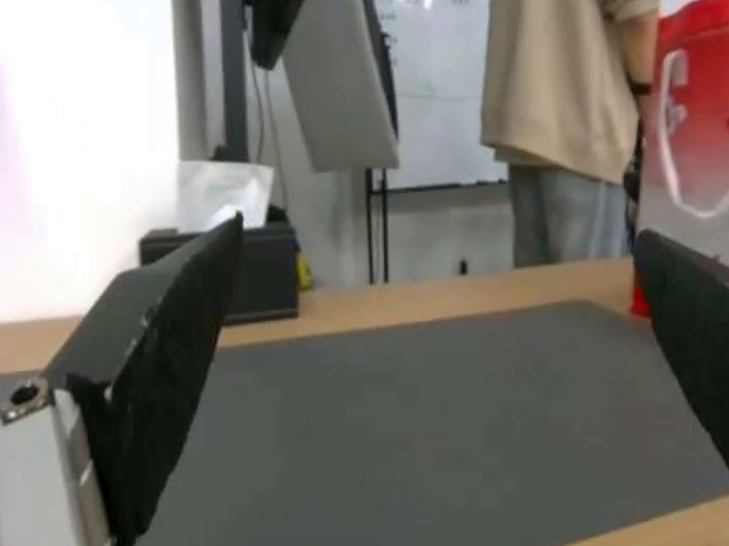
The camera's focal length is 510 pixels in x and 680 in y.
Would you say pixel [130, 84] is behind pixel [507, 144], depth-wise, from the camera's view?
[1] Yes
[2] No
[2] No
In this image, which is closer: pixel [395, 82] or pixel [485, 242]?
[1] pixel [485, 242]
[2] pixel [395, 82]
[2] pixel [395, 82]
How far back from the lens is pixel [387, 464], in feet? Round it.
1 foot.
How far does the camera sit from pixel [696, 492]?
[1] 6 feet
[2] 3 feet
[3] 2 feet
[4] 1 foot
[4] 1 foot
